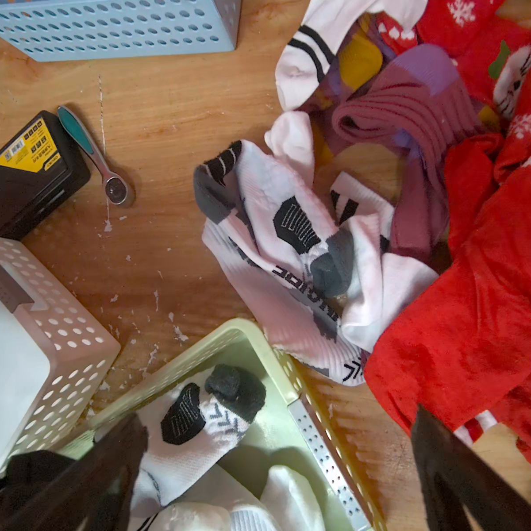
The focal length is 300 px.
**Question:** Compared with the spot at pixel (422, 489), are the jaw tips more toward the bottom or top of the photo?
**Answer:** top

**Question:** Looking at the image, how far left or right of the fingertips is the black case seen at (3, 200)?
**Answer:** 32.3 centimetres to the left

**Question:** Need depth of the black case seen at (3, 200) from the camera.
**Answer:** roughly 34.5 centimetres

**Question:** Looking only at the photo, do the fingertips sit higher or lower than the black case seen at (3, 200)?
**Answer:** lower

